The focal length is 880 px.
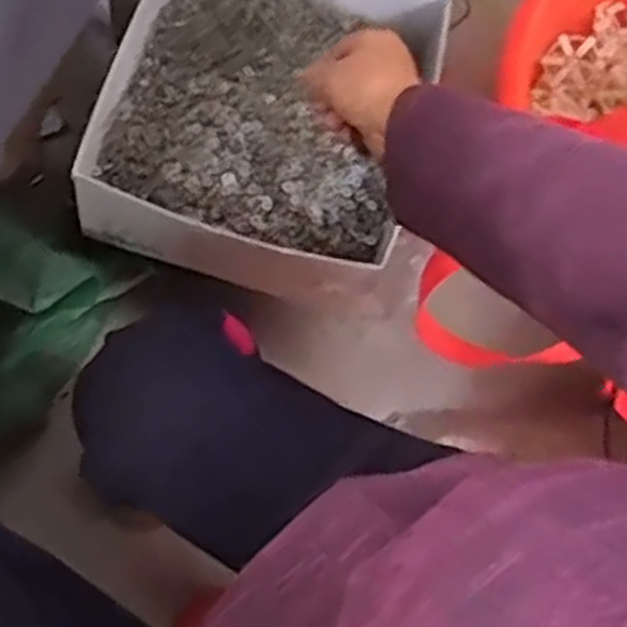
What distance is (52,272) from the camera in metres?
0.687

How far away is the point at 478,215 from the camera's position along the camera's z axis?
19.98 inches

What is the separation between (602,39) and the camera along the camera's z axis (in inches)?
41.20

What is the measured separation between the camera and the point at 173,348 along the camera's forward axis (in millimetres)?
495

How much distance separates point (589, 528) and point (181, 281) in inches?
26.33

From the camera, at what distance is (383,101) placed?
0.546m

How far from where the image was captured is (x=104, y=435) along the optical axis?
0.471 metres

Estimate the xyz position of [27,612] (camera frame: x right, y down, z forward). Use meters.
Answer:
(-0.153, 0.158, 0.461)

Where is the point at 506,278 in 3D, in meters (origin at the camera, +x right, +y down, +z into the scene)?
(0.109, -0.022, 0.520)

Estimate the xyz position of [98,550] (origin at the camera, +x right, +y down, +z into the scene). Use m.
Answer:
(-0.179, 0.194, 0.717)

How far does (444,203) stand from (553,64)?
1.845 ft

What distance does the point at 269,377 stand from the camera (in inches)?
20.27

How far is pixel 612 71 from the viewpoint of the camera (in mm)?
981

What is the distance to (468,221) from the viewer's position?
0.518 meters

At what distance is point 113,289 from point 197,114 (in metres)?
0.206
